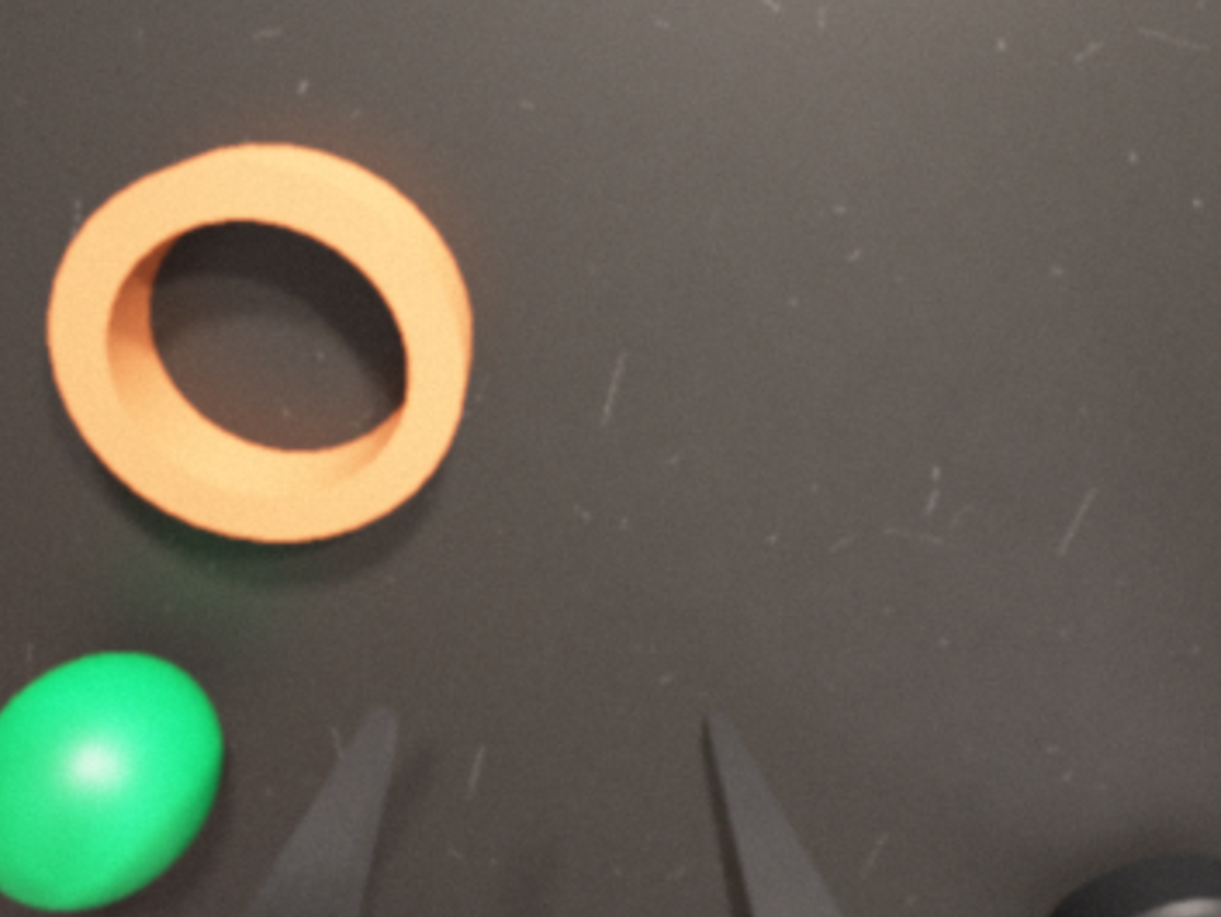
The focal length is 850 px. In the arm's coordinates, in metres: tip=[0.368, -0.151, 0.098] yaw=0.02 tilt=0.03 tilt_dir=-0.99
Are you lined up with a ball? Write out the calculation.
Ball: at (91, 780)
Spot straight below the gripper: (547, 457)
Gap right in the image: about -0.118 m
Gap up in the image: about -0.067 m
Image right, in the arm's axes = (cos(yaw), sin(yaw)) = (cos(0.02), sin(0.02)) = (1.000, 0.020)
Image up, in the arm's axes = (-sin(yaw), cos(yaw)) = (-0.020, 1.000)
Move = gap right * image right + gap up * image up = -0.118 * (1.000, 0.020) + (-0.067) * (-0.020, 1.000) = (-0.117, -0.069) m
Goal = tip + move = (0.368, -0.151) + (-0.117, -0.069) = (0.251, -0.220) m
Distance to move = sqrt((-0.117)^2 + (-0.069)^2) = 0.136 m
Lined up (within 0.02 m)? 0.136 >= 0.02, so no
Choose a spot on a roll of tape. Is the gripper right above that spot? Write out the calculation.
Roll of tape: at (188, 444)
Spot straight below the gripper: (547, 457)
Gap right in the image: about -0.100 m
Gap up in the image: about 0.010 m
Image right, in the arm's axes = (cos(yaw), sin(yaw)) = (cos(0.02), sin(0.02)) = (1.000, 0.020)
Image up, in the arm's axes = (-sin(yaw), cos(yaw)) = (-0.020, 1.000)
Move = gap right * image right + gap up * image up = -0.100 * (1.000, 0.020) + 0.010 * (-0.020, 1.000) = (-0.100, 0.008) m
Goal = tip + move = (0.368, -0.151) + (-0.100, 0.008) = (0.268, -0.143) m
Distance to move = sqrt((-0.100)^2 + 0.008^2) = 0.100 m
Lined up (within 0.02 m)? 0.100 >= 0.02, so no
